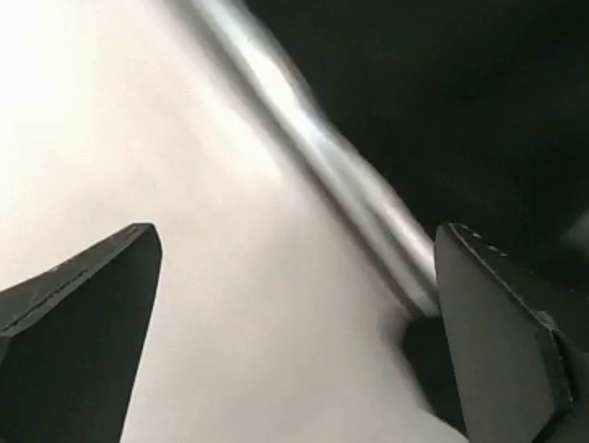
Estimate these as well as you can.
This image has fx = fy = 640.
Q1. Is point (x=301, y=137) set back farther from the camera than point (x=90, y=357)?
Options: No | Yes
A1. Yes

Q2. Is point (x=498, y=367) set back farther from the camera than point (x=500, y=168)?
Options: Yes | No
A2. No

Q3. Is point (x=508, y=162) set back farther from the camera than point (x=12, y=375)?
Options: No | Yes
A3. Yes

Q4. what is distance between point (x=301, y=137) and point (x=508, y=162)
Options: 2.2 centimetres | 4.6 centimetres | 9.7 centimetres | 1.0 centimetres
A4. 9.7 centimetres

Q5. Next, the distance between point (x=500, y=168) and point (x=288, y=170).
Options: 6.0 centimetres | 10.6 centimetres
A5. 10.6 centimetres

